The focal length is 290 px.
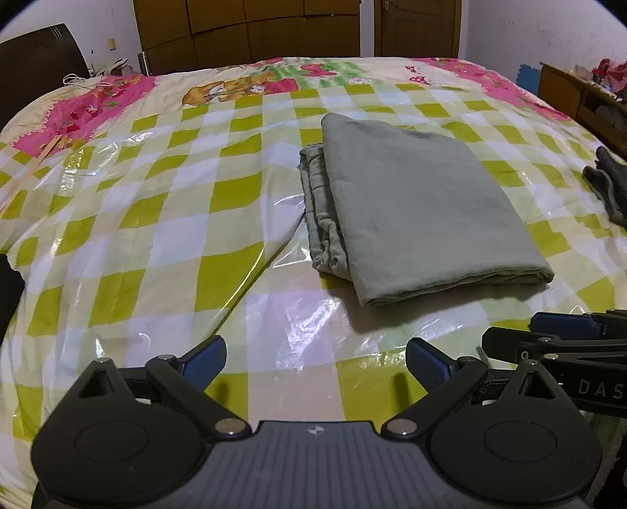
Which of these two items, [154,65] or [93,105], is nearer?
[93,105]

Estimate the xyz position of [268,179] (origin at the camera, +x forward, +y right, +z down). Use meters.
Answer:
(0.285, -0.048, -0.094)

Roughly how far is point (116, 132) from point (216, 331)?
0.528 metres

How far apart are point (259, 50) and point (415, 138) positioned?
2.101 m

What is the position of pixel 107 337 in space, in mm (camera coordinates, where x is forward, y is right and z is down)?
(182, -163, 51)

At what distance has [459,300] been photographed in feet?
0.644

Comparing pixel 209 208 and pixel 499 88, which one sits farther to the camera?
pixel 499 88

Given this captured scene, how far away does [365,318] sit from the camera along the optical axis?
0.639 ft

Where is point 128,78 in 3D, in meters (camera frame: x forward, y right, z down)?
(0.853, -0.802, -0.829)

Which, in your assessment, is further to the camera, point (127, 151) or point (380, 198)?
point (127, 151)

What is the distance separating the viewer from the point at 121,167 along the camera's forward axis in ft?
1.236

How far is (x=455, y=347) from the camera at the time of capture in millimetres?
174

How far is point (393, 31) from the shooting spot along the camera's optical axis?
6.439 feet

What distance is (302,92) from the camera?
51.2 cm

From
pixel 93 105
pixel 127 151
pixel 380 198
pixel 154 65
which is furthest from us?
pixel 154 65

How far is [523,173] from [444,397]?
38.1 centimetres

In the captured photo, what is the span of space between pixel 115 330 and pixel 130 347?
26mm

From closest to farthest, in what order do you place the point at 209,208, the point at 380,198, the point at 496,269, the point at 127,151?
the point at 496,269 < the point at 380,198 < the point at 209,208 < the point at 127,151

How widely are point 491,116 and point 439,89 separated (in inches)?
6.04

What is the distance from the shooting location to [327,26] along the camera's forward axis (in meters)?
1.597

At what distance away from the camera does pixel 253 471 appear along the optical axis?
0.046 metres

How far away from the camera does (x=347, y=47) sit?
1747 mm

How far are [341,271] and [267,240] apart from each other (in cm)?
7.0
